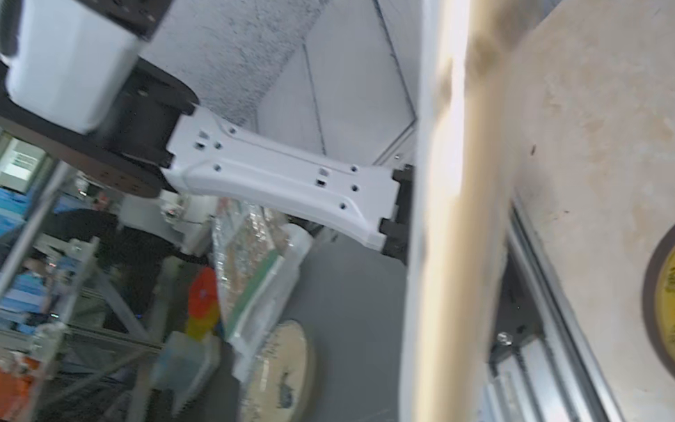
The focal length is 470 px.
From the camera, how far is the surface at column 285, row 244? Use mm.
772 mm
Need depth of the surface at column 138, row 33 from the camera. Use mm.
293 mm
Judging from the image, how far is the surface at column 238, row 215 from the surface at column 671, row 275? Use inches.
27.1 in
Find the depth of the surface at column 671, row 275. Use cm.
32.1 cm
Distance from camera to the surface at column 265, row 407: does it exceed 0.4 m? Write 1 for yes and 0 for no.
1
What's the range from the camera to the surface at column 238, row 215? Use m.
0.865 m
